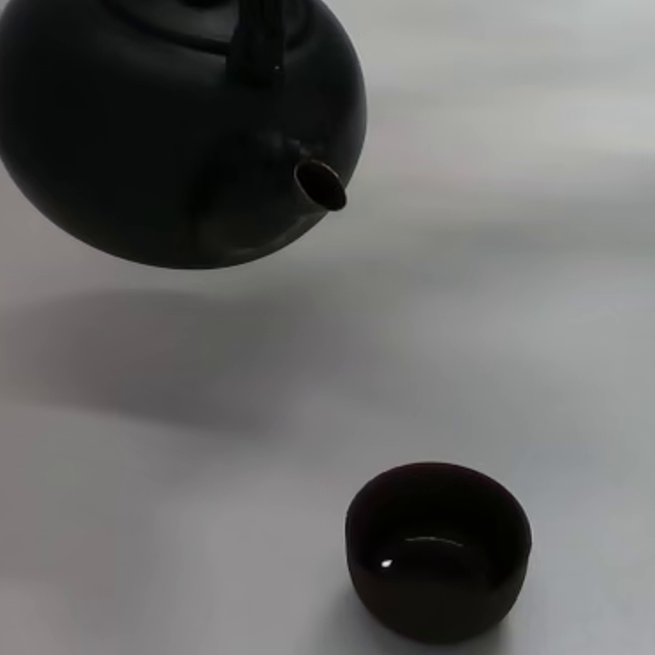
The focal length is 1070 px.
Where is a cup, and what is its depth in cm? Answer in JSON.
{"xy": [439, 546], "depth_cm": 32.5}
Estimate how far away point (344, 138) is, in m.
0.348
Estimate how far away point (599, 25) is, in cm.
73.3
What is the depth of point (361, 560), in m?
0.302
